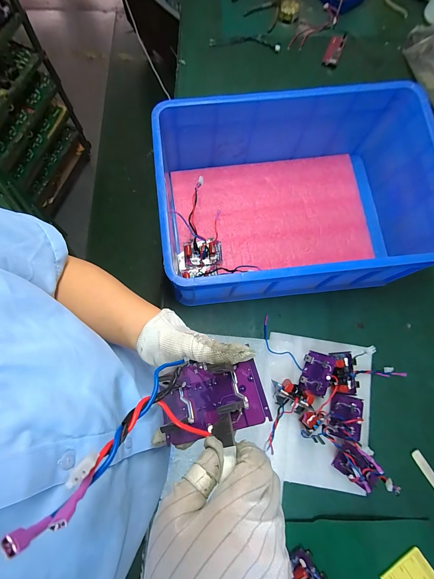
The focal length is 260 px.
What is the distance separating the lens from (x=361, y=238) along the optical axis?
0.773 metres

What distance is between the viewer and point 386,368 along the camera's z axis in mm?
676

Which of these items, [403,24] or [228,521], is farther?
[403,24]

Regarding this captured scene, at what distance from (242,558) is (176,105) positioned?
2.426 feet

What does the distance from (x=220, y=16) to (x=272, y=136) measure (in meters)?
0.617

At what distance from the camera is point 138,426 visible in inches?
10.50

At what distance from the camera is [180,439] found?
213mm

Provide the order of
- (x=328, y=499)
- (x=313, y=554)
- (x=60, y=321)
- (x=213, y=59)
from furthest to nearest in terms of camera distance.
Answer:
(x=213, y=59) → (x=328, y=499) → (x=313, y=554) → (x=60, y=321)

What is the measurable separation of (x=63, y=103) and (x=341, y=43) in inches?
46.91

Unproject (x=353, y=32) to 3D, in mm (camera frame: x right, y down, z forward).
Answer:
(446, -844, 1017)

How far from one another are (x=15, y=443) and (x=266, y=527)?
0.547ft

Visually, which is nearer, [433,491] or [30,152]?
[433,491]

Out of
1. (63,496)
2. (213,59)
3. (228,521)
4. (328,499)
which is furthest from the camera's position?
(213,59)

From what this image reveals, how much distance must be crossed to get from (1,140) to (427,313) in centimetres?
163.4

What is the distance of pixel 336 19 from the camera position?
3.362 feet

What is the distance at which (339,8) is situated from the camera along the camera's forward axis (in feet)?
3.361

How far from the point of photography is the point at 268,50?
977 mm

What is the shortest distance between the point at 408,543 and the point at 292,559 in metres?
0.270

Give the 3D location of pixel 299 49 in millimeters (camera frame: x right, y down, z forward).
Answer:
(259, -774, 979)

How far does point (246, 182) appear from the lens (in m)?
0.791

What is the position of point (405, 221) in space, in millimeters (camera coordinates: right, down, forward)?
(463, -158, 715)

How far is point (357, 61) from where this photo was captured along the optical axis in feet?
3.258

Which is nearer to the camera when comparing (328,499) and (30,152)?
(328,499)
